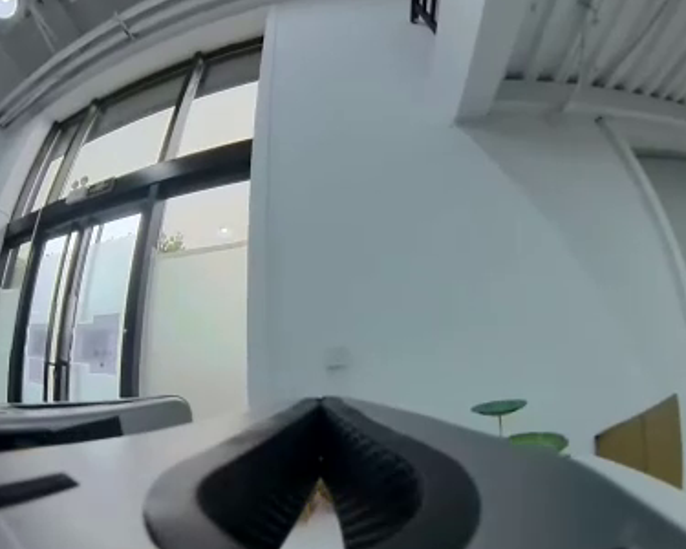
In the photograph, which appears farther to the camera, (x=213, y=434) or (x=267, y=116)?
(x=267, y=116)

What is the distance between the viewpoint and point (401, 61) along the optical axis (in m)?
1.619

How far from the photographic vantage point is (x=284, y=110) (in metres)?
1.541

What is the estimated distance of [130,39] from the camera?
201.4cm

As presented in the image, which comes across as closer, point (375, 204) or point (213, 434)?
point (213, 434)

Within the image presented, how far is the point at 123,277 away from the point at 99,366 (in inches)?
25.93

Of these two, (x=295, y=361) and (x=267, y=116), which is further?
(x=267, y=116)

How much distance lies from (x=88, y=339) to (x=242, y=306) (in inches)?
50.55

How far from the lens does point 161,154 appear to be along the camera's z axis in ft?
6.176

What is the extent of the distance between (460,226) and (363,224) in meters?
0.450

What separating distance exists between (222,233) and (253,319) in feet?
2.707

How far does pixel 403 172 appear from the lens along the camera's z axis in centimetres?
132.3

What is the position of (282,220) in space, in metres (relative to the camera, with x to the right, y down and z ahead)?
(-0.293, -0.262, 1.302)

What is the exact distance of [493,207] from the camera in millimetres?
1230

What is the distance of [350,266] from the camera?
1.204m

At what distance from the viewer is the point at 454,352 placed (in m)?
1.060

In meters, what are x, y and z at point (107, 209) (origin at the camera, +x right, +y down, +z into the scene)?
(-1.981, -0.528, 1.828)

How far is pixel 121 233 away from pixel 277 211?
1480 millimetres

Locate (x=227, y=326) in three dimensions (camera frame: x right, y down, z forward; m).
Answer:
(-0.660, 0.306, 1.501)

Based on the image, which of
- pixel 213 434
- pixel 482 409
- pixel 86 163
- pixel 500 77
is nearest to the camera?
pixel 213 434

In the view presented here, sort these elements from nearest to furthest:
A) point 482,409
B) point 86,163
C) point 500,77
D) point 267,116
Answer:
point 482,409 < point 500,77 < point 267,116 < point 86,163

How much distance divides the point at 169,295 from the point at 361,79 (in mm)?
1908

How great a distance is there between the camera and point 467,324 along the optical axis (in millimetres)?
1087
